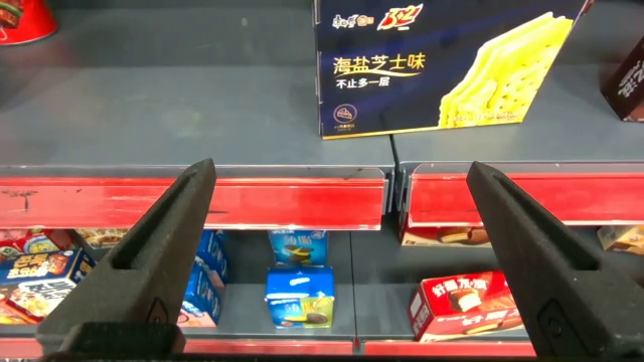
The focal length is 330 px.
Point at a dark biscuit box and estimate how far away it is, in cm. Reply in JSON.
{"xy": [435, 64], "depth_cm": 21.7}
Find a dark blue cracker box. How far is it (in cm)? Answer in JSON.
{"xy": [300, 297], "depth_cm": 45.7}
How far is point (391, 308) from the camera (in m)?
0.566
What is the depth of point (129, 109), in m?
0.284
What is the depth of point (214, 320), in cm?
52.7
